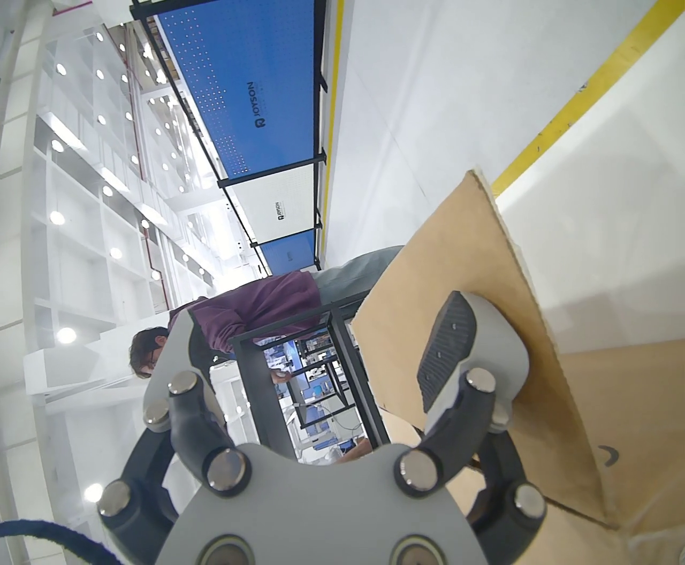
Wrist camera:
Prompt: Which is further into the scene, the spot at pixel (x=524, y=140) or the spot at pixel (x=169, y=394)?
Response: the spot at pixel (x=524, y=140)

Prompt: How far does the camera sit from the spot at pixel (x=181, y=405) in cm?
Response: 7.0 cm

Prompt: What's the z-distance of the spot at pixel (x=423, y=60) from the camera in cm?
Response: 100.8 cm

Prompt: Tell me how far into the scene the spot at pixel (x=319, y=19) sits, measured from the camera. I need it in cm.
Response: 144.0 cm

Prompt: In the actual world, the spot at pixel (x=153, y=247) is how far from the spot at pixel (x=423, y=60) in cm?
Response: 513.8 cm

